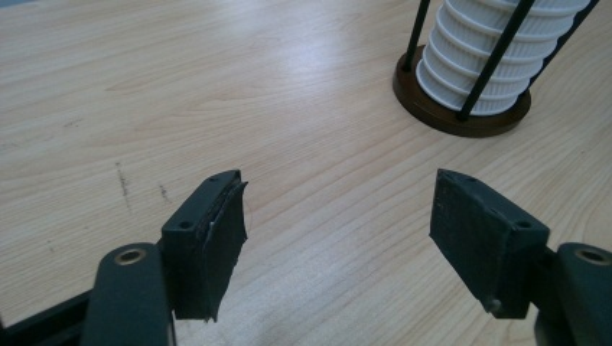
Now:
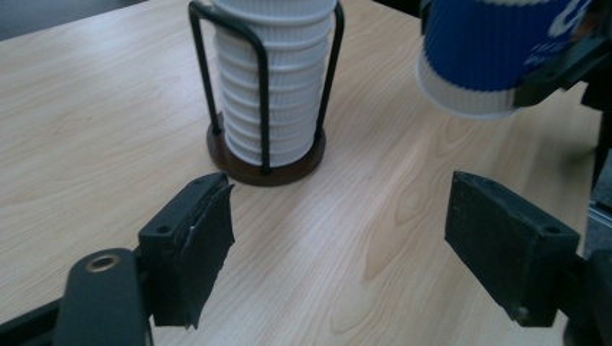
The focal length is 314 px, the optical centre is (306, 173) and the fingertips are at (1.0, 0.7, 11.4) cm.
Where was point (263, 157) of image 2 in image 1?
[466, 101]
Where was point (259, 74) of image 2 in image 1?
out of view
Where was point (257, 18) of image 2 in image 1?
out of view
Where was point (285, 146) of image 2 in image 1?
[497, 91]
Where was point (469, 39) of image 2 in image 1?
out of view
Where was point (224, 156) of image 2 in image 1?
[414, 94]
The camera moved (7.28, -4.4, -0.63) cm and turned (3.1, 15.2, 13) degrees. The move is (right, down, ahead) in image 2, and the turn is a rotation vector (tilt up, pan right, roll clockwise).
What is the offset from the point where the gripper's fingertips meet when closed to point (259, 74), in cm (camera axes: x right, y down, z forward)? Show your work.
Match in image 1: out of view, so can't triangulate
Estimated depth ≈ 18.7 cm
Right of the camera = (x − centre x) × depth / focal length = (259 − 306) × 18.7 / 314 = -2.8 cm
Down from the camera = (y − centre y) × depth / focal length = (74 − 173) × 18.7 / 314 = -5.9 cm
From the fingertips = (right, down, depth) − fingertips = (-2.8, -5.9, 18.7) − (1.0, 0.7, 11.4) = (-3.8, -6.6, 7.3) cm
Would closing now pinch that exact spot? no
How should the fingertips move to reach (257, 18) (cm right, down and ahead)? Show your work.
Match in image 1: out of view, so can't triangulate
Estimated depth ≈ 16.8 cm
Right of the camera = (x − centre x) × depth / focal length = (257 − 306) × 16.8 / 314 = -2.6 cm
Down from the camera = (y − centre y) × depth / focal length = (18 − 173) × 16.8 / 314 = -8.3 cm
From the fingertips = (right, down, depth) − fingertips = (-2.6, -8.3, 16.8) − (1.0, 0.7, 11.4) = (-3.6, -9.0, 5.4) cm
Would closing now pinch that exact spot? no
